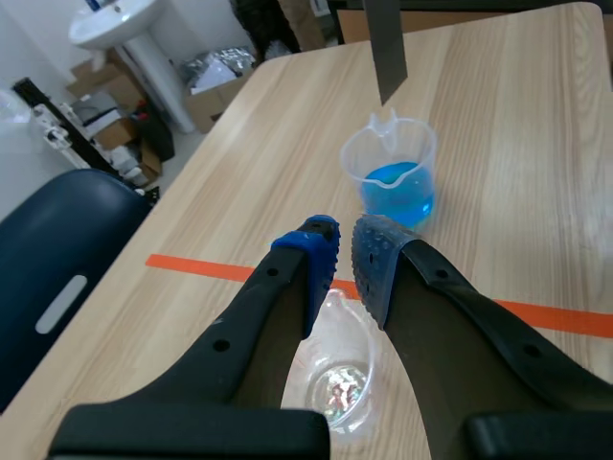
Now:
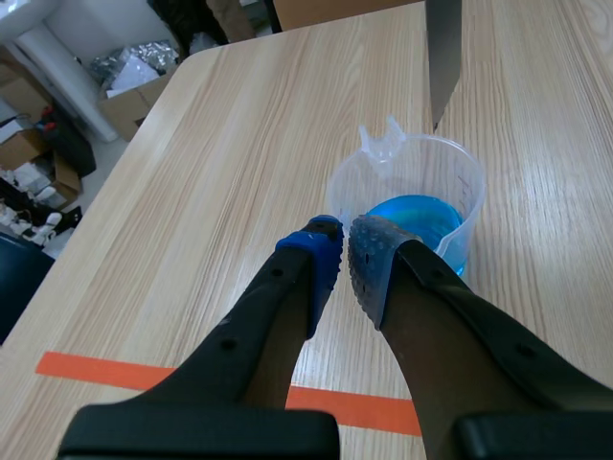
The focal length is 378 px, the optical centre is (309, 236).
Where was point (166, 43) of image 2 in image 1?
[245, 49]
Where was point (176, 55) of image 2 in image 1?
[253, 59]
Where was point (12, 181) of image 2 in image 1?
[109, 160]
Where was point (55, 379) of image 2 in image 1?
[157, 268]
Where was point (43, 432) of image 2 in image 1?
[150, 297]
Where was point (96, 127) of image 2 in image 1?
[178, 120]
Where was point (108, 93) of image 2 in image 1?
[192, 90]
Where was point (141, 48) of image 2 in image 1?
[223, 53]
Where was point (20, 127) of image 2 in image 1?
[119, 116]
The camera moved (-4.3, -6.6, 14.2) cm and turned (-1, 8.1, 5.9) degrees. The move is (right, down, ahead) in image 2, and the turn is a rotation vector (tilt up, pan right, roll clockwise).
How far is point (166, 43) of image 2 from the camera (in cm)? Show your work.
Same point in image 1: (245, 49)
Lens distortion: small
With the camera's turn undone = (245, 49) rotated by (1, -8.1, -5.9) degrees = (167, 44)
Parallax in x = 167 - 166 = 1 px, too small to triangulate
Depth by eye: about 224.6 cm
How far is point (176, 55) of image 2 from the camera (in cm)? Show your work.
Same point in image 1: (253, 59)
Lens distortion: small
With the camera's turn undone = (253, 59) rotated by (1, -8.1, -5.9) degrees = (177, 54)
Parallax in x = 177 - 176 = 1 px, too small to triangulate
Depth by eye: about 218.7 cm
